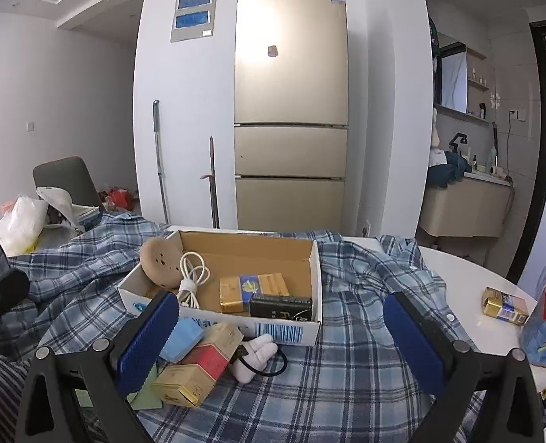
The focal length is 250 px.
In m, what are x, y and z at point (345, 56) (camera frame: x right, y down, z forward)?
(0.326, -0.753, 0.891)

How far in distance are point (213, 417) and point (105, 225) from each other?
43.0cm

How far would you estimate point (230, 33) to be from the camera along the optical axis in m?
1.278

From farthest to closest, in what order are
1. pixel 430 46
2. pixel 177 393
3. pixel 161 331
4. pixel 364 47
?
pixel 364 47 > pixel 430 46 > pixel 177 393 > pixel 161 331

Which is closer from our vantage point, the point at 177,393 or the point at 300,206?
the point at 177,393

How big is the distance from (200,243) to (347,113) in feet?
2.984

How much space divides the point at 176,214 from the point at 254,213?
0.886 metres

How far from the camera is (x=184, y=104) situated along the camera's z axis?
58.59 inches

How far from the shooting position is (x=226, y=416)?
0.155m

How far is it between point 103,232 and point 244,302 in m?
0.348

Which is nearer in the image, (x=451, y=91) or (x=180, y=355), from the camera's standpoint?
(x=180, y=355)

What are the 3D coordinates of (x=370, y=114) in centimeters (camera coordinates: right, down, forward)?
(62.4, -69.0, 138.1)

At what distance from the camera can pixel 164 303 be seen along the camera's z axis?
0.092 m

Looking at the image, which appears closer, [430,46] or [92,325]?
[92,325]

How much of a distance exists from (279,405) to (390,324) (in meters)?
0.149

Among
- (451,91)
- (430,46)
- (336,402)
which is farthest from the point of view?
(451,91)

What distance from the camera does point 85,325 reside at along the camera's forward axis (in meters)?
0.227

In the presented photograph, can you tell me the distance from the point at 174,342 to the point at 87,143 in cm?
327.5

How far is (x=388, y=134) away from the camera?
113.9 cm

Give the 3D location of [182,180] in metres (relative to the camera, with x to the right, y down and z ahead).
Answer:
(-0.667, -0.299, 1.697)

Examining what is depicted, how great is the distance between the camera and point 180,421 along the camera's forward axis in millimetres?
144

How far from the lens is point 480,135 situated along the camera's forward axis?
133.6cm

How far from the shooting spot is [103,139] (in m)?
2.557
